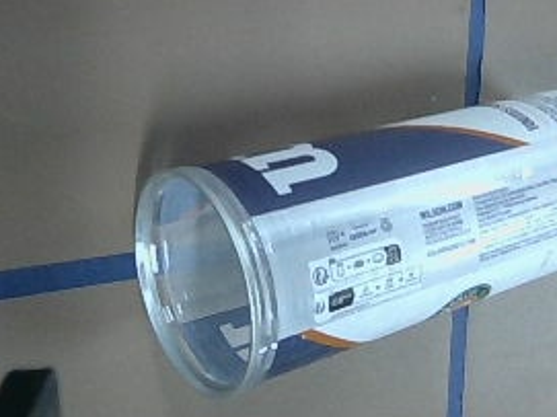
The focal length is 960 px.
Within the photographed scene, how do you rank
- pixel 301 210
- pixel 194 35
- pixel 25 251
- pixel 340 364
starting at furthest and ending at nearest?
pixel 340 364 > pixel 194 35 > pixel 25 251 > pixel 301 210

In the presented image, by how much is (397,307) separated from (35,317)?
12.1 cm

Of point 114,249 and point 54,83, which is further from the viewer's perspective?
point 114,249

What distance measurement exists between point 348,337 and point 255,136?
0.09 meters

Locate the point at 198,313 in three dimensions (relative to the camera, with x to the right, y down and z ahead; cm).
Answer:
(-2.8, 3.6, 33.7)

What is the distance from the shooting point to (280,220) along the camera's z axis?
0.964ft

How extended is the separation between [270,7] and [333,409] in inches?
6.77

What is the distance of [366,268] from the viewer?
307 mm

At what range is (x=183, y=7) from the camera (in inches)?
13.24

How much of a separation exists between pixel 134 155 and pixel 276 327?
8.7 centimetres

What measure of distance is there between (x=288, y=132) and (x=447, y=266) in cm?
8.5

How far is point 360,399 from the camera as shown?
0.42m

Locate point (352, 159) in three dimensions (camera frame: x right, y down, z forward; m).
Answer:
(0.025, -0.017, 0.324)

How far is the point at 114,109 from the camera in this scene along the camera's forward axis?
328 mm

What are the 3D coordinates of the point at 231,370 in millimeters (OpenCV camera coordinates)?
(-15, 53, 318)

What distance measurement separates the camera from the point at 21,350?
0.32 metres

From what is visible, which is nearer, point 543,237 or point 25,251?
point 25,251

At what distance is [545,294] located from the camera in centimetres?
48.2

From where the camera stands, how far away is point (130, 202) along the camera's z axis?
0.34 meters

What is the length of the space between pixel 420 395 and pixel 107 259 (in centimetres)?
17.5

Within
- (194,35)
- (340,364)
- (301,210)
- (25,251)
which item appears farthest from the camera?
(340,364)

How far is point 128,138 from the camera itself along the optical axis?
1.094 ft

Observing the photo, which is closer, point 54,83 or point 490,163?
point 54,83
